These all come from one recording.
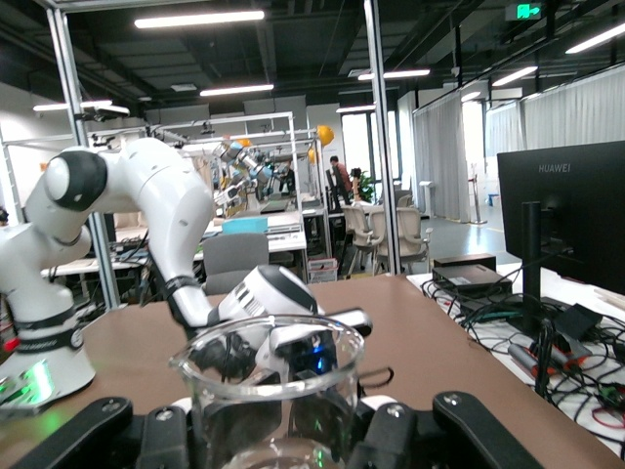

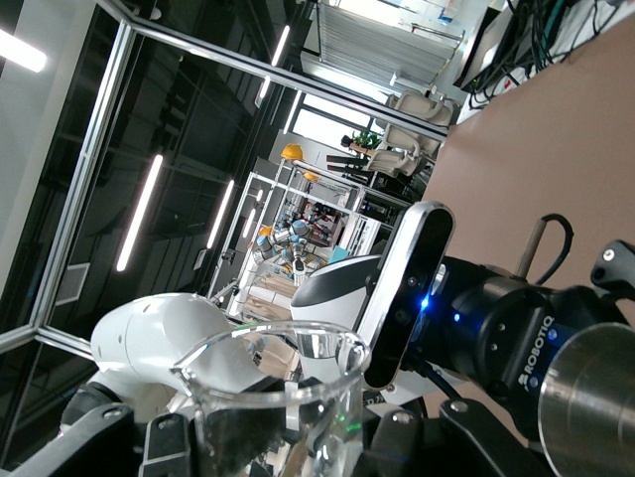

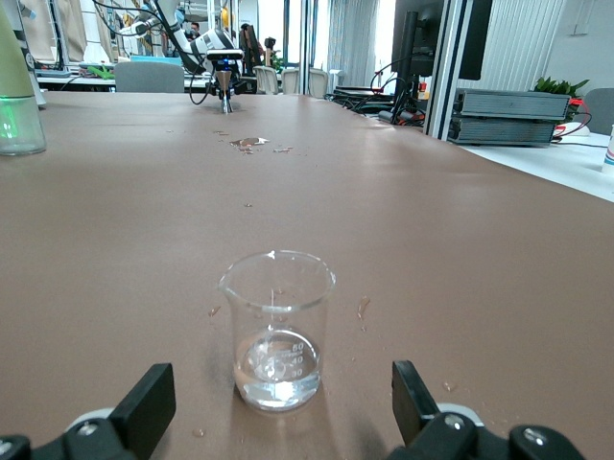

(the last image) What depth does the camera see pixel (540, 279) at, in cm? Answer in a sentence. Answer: Along the camera's viewing axis, pixel (540, 279) is 29.9 centimeters out.
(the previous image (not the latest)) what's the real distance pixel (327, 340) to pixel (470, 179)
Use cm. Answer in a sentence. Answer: The distance of pixel (327, 340) from pixel (470, 179) is about 84.9 centimeters.
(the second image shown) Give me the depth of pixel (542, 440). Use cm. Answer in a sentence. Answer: The z-distance from the camera to pixel (542, 440) is 13.6 centimeters.
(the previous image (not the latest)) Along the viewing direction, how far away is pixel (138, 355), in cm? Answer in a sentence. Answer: The distance between the lens and pixel (138, 355) is 45.6 centimeters.
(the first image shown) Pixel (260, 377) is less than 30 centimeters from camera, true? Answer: yes
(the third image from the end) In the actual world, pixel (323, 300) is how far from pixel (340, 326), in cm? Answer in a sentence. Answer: Measured point to point, pixel (323, 300) and pixel (340, 326) are 121.0 centimeters apart.
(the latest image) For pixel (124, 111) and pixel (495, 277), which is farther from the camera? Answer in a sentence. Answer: Of pixel (124, 111) and pixel (495, 277), the more distant from the viewpoint is pixel (124, 111).
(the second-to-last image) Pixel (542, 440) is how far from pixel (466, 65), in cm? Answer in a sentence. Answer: The Euclidean distance from pixel (466, 65) to pixel (542, 440) measures 124.7 centimeters.
